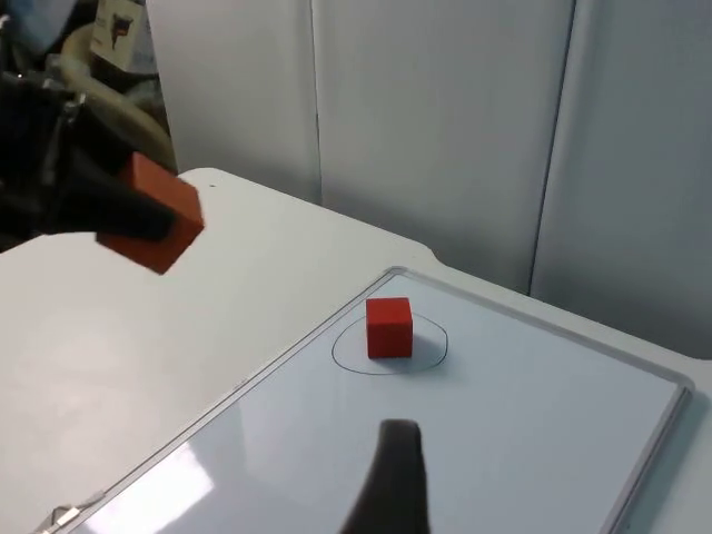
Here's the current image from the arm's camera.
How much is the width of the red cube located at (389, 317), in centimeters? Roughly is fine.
5 cm
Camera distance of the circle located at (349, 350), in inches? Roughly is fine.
31 in
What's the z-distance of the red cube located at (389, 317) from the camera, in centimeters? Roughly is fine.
74 cm
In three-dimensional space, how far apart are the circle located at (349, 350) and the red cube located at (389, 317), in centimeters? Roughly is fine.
7 cm
